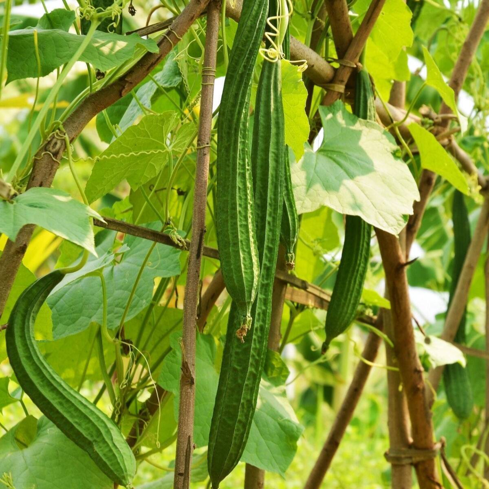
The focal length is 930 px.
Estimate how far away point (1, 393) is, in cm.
97.0
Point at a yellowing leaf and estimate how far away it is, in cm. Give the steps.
Location: (294, 108)
Opposite edges: (289, 62), (299, 158)
Span in pixels = sqrt((299 - 289)^2 + (158 - 62)^2) = 97 px
Physical span ≈ 10.1 cm
Depth = focal length * physical span / span in pixels = 930 * 10.1 / 97 = 96.8 cm
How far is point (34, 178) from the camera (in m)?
0.810
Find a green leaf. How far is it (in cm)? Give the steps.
Location: (65, 50)
Opposite edges: (8, 54), (156, 44)
Span in pixels = sqrt((156 - 8)^2 + (54 - 44)^2) = 148 px
Physical span ≈ 14.0 cm
Depth = focal length * physical span / span in pixels = 930 * 14.0 / 148 = 88.0 cm
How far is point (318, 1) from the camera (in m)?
1.133
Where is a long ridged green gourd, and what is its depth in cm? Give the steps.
Location: (353, 240)
Opposite edges: (323, 351), (366, 71)
Span in pixels = sqrt((366 - 323)^2 + (351 - 71)^2) = 283 px
Physical span ≈ 33.0 cm
Depth = focal length * physical span / span in pixels = 930 * 33.0 / 283 = 108.4 cm
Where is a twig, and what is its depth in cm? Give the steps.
Location: (197, 256)
Opposite edges: (180, 486), (214, 0)
Span in pixels = sqrt((214 - 180)^2 + (486 - 0)^2) = 487 px
Physical span ≈ 42.4 cm
Depth = focal length * physical span / span in pixels = 930 * 42.4 / 487 = 81.0 cm
